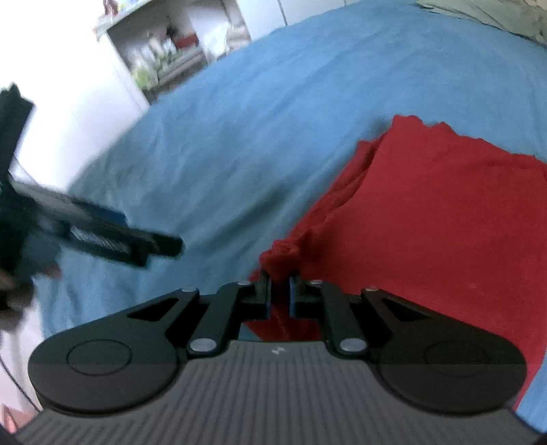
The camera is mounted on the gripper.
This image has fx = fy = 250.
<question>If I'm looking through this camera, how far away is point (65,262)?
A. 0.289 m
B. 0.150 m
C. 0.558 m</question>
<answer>A</answer>
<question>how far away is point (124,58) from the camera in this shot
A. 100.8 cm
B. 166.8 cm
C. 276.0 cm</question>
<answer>A</answer>
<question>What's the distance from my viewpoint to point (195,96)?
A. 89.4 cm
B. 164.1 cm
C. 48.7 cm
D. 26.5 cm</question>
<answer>C</answer>
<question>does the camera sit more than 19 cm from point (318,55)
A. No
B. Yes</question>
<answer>B</answer>
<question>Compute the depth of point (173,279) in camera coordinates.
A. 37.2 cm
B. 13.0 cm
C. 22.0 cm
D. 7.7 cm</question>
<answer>C</answer>
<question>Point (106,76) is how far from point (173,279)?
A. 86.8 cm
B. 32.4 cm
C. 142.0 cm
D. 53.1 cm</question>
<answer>C</answer>
